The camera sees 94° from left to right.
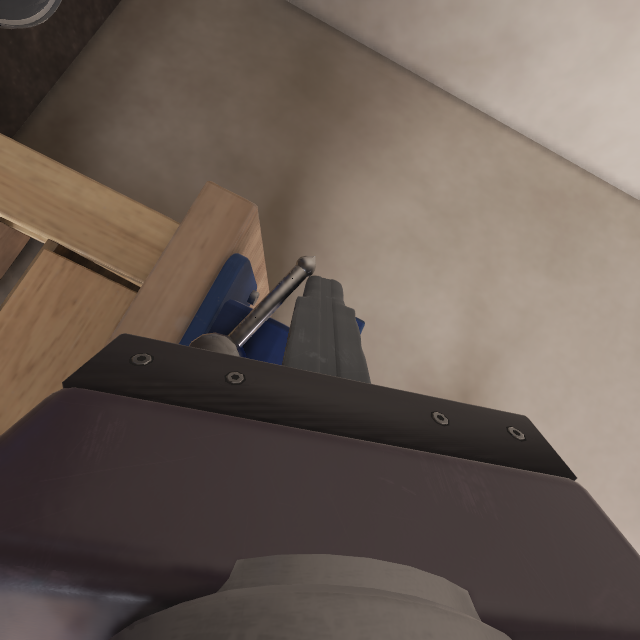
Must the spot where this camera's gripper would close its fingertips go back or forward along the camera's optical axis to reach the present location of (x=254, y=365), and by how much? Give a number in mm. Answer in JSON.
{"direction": "back", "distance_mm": 112}

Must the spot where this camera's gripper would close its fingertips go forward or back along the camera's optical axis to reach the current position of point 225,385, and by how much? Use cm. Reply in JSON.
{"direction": "back", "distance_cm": 12.0}

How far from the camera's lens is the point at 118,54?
917 mm

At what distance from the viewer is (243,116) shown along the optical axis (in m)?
0.94

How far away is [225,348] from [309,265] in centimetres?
6.7

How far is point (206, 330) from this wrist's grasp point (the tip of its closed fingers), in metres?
0.11

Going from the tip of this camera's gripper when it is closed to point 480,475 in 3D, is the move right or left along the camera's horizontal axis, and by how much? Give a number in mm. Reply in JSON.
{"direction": "right", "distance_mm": 32}

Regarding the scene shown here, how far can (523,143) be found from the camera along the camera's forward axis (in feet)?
3.54

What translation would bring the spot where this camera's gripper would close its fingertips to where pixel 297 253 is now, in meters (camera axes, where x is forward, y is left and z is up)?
(0.722, 0.069, 0.188)

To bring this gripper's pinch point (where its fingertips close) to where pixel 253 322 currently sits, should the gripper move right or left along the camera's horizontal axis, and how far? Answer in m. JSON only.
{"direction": "left", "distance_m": 0.038}

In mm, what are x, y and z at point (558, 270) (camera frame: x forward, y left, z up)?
(1026, -826, 171)

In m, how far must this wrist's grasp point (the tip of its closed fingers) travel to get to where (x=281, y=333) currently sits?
0.04

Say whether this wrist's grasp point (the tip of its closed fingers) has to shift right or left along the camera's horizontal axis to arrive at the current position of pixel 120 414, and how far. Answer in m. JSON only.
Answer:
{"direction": "left", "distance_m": 0.035}

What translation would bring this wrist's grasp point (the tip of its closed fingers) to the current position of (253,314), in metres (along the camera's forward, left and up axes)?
(-0.018, 0.038, -0.012)

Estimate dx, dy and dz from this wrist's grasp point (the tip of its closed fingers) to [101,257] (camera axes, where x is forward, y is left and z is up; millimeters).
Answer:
(96, 207, 44)

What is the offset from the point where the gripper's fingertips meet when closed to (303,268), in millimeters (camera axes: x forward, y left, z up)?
(-11, 10, 15)

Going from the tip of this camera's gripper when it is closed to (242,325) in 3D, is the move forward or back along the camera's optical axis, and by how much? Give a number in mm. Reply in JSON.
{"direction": "back", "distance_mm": 20}

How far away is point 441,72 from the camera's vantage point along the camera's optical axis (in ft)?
3.34
